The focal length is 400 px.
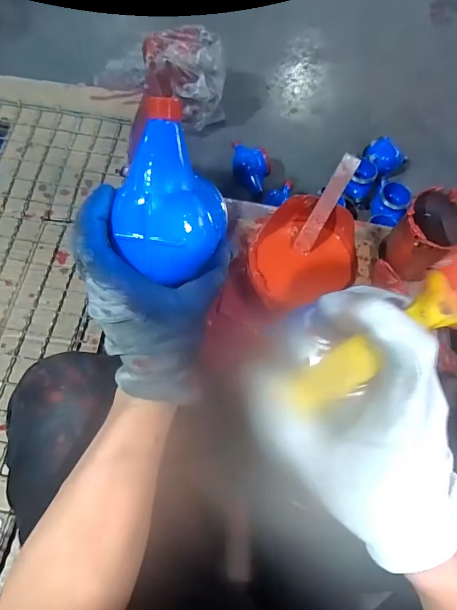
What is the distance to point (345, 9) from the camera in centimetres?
143.7

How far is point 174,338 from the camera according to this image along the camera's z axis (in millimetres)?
305

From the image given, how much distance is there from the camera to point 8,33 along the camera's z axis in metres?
1.181

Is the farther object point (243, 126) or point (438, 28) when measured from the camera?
point (438, 28)

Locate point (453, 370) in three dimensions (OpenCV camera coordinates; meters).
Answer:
(0.370, 0.108, 0.658)

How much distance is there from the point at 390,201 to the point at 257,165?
0.335m

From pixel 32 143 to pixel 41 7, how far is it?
0.914 metres

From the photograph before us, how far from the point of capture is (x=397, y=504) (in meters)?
0.226

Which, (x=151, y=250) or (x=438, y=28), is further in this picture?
(x=438, y=28)

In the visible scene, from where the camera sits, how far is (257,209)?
73.8 cm

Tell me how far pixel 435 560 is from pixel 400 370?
4.74 inches

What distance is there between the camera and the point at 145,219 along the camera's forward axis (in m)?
0.270

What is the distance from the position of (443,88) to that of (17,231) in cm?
136.7

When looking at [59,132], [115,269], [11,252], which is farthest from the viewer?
[59,132]

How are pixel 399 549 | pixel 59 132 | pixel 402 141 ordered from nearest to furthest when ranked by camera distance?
pixel 399 549 → pixel 59 132 → pixel 402 141

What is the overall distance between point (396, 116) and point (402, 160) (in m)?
0.256

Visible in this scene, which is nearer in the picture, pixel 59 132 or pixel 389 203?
pixel 59 132

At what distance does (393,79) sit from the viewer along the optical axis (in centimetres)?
132.5

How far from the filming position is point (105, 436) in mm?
304

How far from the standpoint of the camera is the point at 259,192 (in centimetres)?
101.8

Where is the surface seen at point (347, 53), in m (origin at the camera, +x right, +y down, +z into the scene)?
(0.397, -0.838, 1.334)

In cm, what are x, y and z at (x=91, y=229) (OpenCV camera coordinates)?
(-9.2, -5.1, 27.0)

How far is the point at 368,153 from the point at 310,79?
0.376 meters
